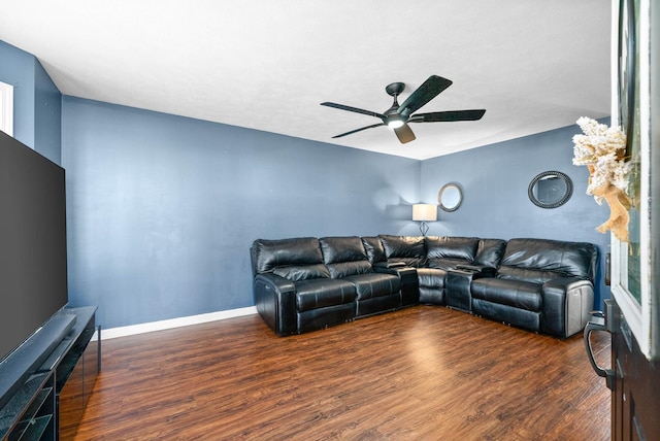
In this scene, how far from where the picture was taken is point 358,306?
11.9 feet

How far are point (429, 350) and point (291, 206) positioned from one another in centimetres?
265

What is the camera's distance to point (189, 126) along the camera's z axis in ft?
11.9

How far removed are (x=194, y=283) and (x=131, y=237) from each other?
0.87m

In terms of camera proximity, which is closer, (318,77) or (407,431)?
(407,431)

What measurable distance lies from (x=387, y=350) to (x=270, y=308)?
1319mm

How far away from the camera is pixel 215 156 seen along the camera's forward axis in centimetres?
379

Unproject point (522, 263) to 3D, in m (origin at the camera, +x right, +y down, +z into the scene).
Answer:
(2.58, 0.58, 3.94)

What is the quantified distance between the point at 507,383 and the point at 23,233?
3074 mm

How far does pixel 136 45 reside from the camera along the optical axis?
7.02ft

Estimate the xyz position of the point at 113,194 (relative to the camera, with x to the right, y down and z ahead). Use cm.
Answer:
(-236, -29, 320)

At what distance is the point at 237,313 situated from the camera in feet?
12.7

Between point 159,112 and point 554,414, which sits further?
point 159,112

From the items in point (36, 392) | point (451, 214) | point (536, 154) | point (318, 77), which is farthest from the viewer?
point (451, 214)

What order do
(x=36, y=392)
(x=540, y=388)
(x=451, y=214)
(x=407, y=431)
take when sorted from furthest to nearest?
(x=451, y=214) > (x=540, y=388) > (x=407, y=431) > (x=36, y=392)

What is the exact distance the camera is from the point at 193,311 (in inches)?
141

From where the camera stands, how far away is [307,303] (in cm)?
320

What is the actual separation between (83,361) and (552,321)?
13.3 feet

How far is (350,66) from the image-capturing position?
2424mm

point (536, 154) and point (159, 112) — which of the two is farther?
point (536, 154)

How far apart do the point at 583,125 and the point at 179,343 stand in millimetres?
3470

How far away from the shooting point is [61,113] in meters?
2.97

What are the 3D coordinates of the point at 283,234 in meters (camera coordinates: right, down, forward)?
(-0.69, 0.20, 4.30)
